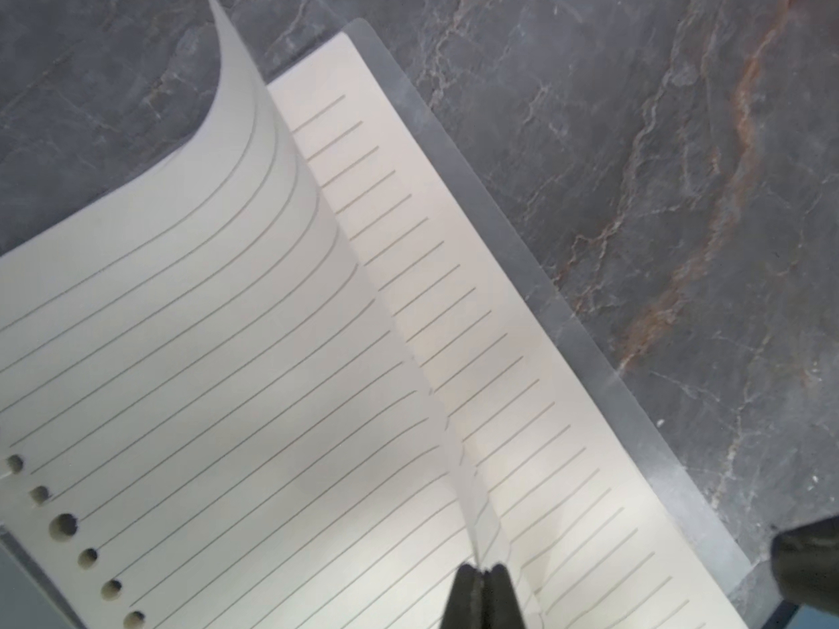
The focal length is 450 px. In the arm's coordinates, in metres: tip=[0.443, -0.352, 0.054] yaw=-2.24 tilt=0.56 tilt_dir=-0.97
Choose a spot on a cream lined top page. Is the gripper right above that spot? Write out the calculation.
Cream lined top page: pixel (235, 361)
Where the gripper would land: (458, 512)
Error right in the picture ≈ -0.064 m
Error up in the picture ≈ 0.044 m
Picture right, in the arm's axes = (cos(yaw), sin(yaw)) = (cos(-2.24), sin(-2.24)) = (-0.620, -0.784)
Picture up, in the arm's axes = (-sin(yaw), cos(yaw)) = (0.784, -0.620)
Move = error right · picture right + error up · picture up = -0.064 · (-0.620, -0.784) + 0.044 · (0.784, -0.620) = (0.074, 0.023) m
Goal = tip + move = (0.443, -0.352) + (0.074, 0.023) = (0.517, -0.329) m
Length of the move = √(0.074² + 0.023²) = 0.077 m
Lined up (within 0.02 m)? 0.077 ≥ 0.02, so no
